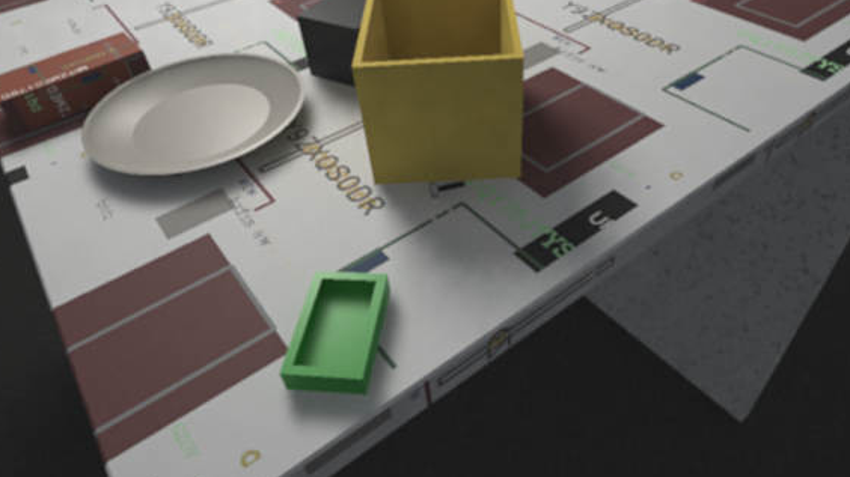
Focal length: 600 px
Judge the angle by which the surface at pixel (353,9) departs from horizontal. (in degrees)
~0°
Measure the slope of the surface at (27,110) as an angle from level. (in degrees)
~90°
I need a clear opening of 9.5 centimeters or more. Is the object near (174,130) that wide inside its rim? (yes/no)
Yes
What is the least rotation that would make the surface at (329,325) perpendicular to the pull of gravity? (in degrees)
~0°
